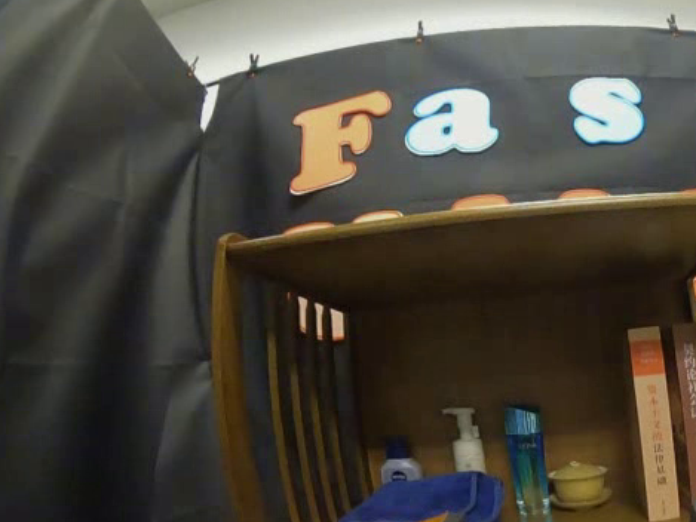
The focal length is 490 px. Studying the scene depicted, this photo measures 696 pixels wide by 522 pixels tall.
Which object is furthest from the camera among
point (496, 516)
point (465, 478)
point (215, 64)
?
point (215, 64)

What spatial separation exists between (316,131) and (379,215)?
17.12 inches

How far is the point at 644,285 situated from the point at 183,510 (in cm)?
112.2

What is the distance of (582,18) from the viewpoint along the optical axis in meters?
1.721

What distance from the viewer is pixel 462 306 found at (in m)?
0.778

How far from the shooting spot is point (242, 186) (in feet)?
4.936

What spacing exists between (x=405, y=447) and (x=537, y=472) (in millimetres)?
209

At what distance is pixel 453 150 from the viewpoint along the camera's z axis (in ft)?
4.590

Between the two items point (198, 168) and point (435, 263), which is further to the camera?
point (198, 168)

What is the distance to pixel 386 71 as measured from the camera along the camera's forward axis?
1.637m

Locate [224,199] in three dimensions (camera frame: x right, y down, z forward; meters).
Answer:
(-0.399, -0.219, 1.480)

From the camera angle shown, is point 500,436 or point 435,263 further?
point 500,436

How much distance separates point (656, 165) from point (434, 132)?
68.5cm

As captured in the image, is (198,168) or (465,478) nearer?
(465,478)

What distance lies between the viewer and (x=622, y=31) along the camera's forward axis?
1483mm

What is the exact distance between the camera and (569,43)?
150.8 cm

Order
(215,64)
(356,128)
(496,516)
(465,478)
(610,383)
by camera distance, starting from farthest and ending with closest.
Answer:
(215,64)
(356,128)
(610,383)
(465,478)
(496,516)

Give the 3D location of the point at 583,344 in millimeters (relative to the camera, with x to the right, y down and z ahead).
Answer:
(364, 150, 682)

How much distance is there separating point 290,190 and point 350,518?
3.773ft

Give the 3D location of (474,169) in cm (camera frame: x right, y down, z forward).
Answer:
(34.5, -30.4, 135.1)

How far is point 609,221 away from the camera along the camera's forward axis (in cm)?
42.8

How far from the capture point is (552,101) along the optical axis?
1.395 m

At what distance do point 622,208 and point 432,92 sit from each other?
127.7cm
